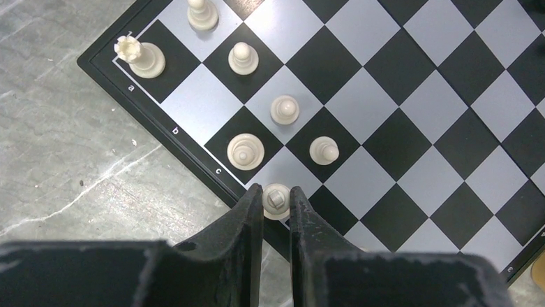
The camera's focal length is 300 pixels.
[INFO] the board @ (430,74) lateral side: Right
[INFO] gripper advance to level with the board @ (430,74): 2.7 in
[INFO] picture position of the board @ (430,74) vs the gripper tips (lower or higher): Higher
